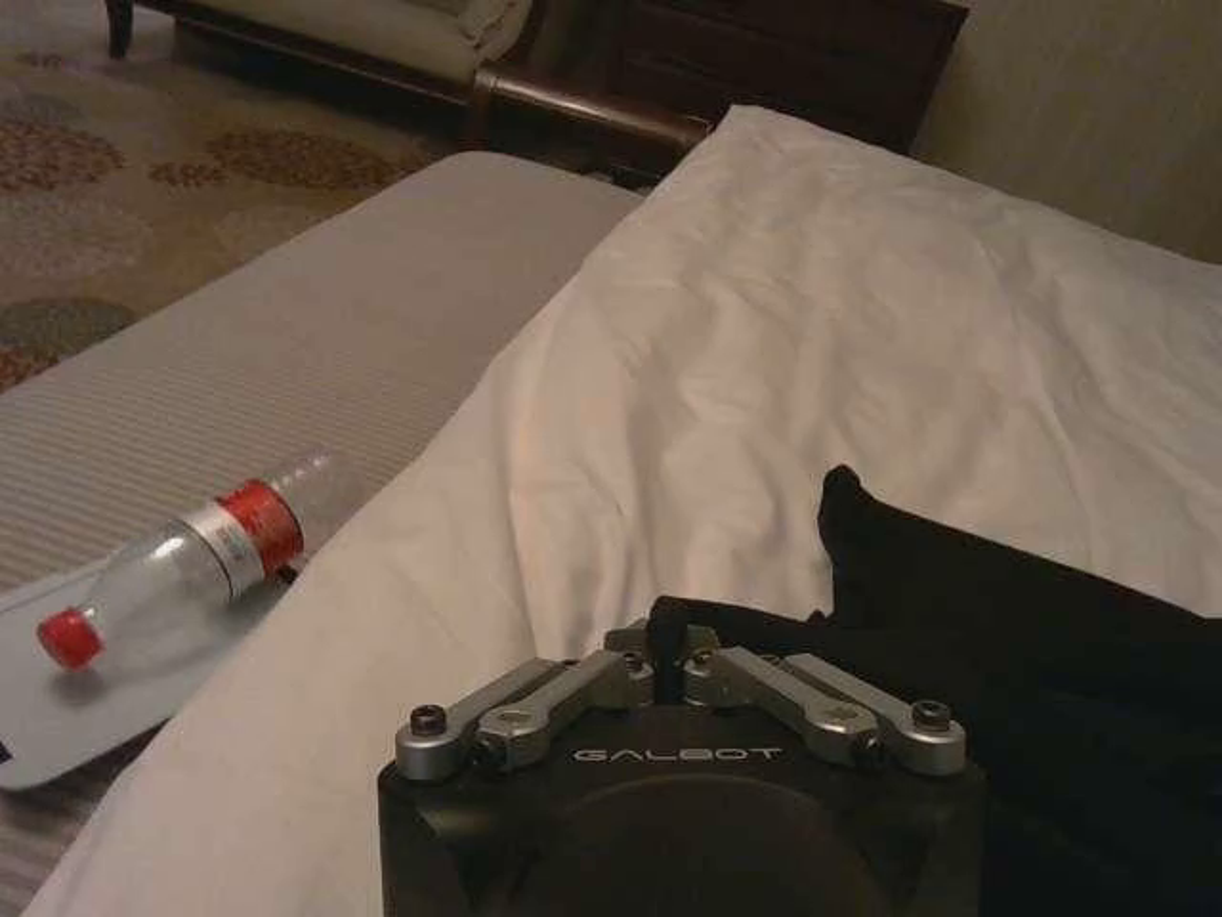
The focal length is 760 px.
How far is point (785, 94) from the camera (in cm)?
253.4
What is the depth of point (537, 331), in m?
0.606
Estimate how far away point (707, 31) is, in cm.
249.3
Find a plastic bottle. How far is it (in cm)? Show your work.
Position in the image: (155, 602)
Edge pixels: (177, 520), (224, 607)
Span in pixels = sqrt((224 - 177)^2 + (607 - 520)^2) = 99 px
Real span ≈ 6.3 cm
Depth = focal length * real span / span in pixels = 760 * 6.3 / 99 = 48.4 cm
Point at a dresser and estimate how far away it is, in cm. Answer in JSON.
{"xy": [846, 65], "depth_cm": 245.3}
